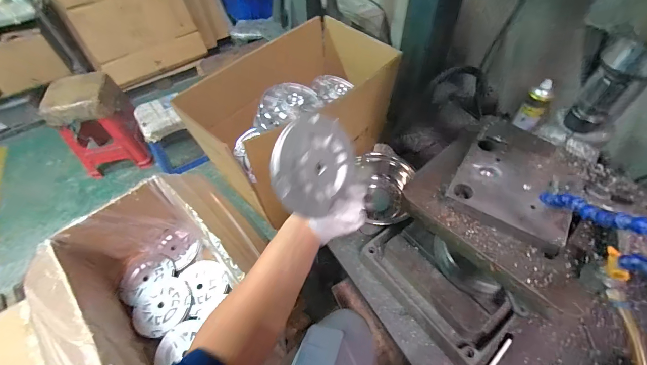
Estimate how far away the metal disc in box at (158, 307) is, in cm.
74.8
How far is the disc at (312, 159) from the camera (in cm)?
39.8
